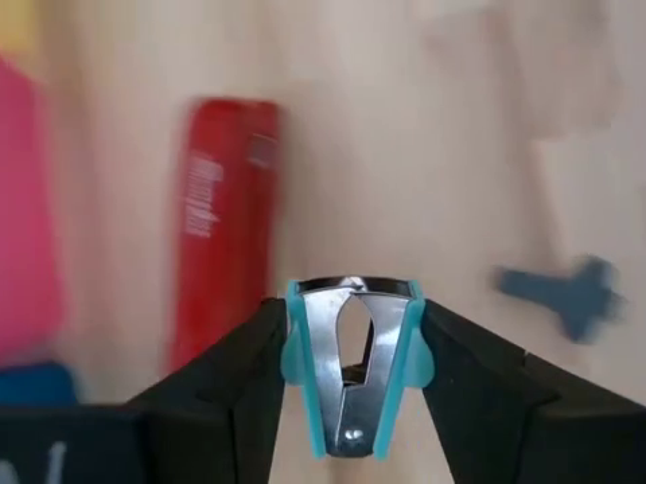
(1) How much distance separates the camera from the small staple remover at (353, 363), in centimetres? Leave out the unit.
Solution: 11
(2) How much distance separates the camera from pixel (120, 213), in centimetres? Leave out the unit.
Solution: 26
(3) How much distance separates the camera from pixel (85, 135), in centimetres? Leave out the unit.
Solution: 27
(4) How much distance separates the camera from pixel (385, 327), in centimetres? Leave out the unit.
Solution: 10
